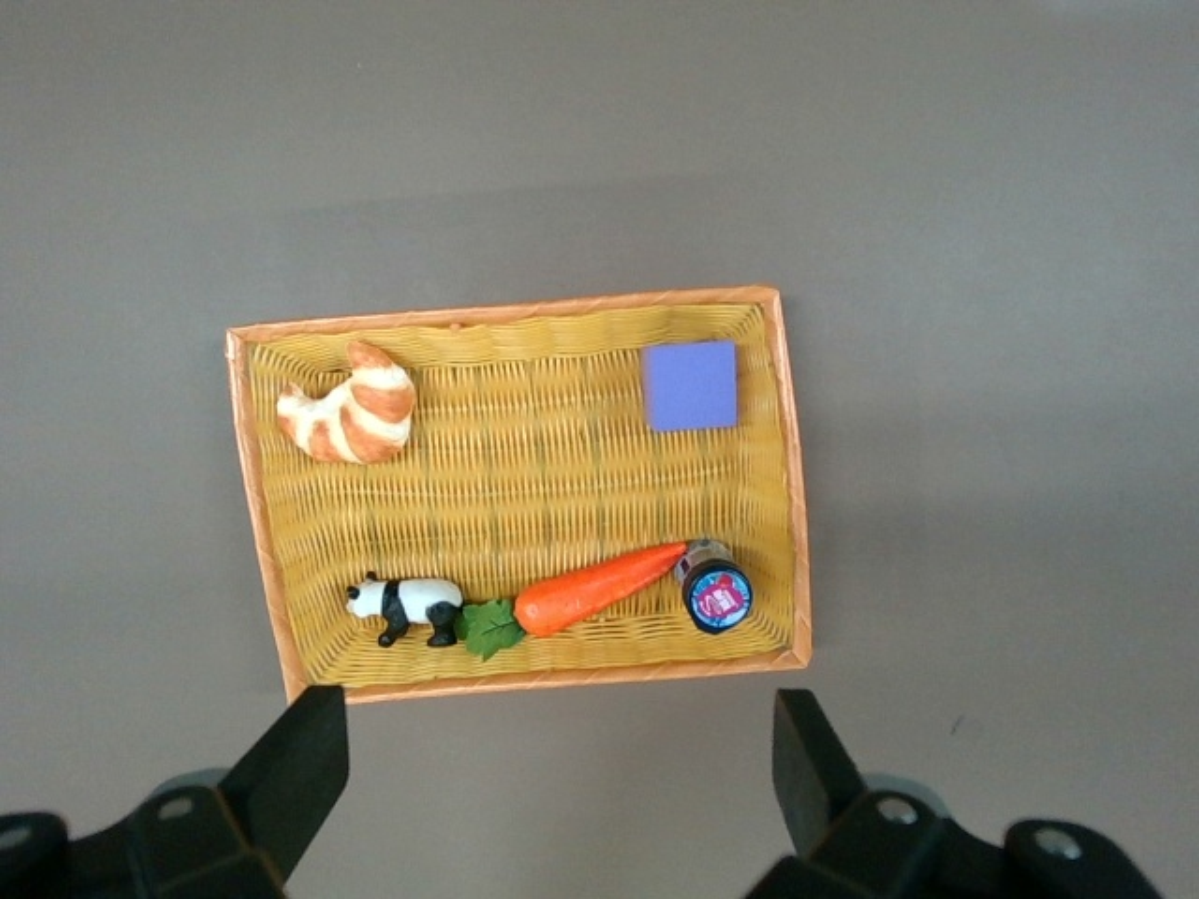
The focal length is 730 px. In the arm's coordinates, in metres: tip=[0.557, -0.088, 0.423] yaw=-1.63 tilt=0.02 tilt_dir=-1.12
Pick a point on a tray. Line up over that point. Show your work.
Tray: pixel (521, 495)
Spot straight below the gripper: (582, 495)
Error right in the picture ≈ -0.049 m
Error up in the picture ≈ 0.001 m
Picture right, in the arm's axes = (cos(yaw), sin(yaw)) = (cos(-1.63), sin(-1.63)) = (-0.059, -0.998)
Picture up, in the arm's axes = (-sin(yaw), cos(yaw)) = (0.998, -0.059)
Move = error right · picture right + error up · picture up = -0.049 · (-0.059, -0.998) + 0.001 · (0.998, -0.059) = (0.004, 0.049) m
New position = tip + move = (0.557, -0.088) + (0.004, 0.049) = (0.561, -0.039) m
Distance to move = √(0.004² + 0.049²) = 0.049 m
Already lined up (within 0.02 m)? 0.049 ≥ 0.02, so no
